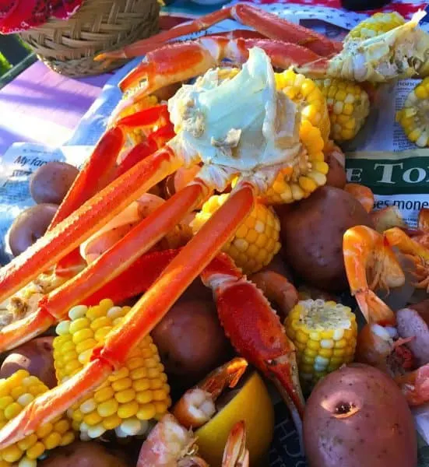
the orange crab leg segment near (201, 62) distance from lens ... 23.8 inches
range the orange crab leg segment near (201, 62) to the crab claw near (255, 330) ... 9.0 inches
farther item, the corn on the cob near (122, 385) vs the potato with red skin near (321, 236) ... the potato with red skin
the cooked shrimp near (370, 272) range from camera ... 19.4 inches
camera range to the white crab meat near (237, 122) ... 19.4 inches
farthest of the spot at (404, 8) and the crab claw near (255, 330) ... the spot at (404, 8)
estimated depth of the spot at (9, 136) ... 30.3 inches
